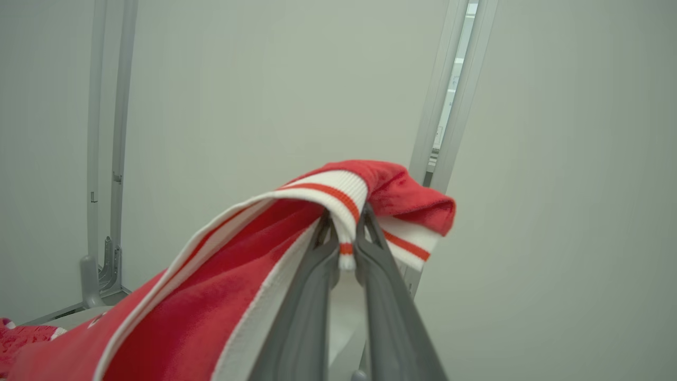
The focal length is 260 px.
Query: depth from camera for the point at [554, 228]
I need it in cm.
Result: 46.2cm
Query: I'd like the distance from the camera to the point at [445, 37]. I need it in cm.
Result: 47.8cm
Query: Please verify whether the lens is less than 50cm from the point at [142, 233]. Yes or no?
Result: No
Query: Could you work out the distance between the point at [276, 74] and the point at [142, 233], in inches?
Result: 28.0in
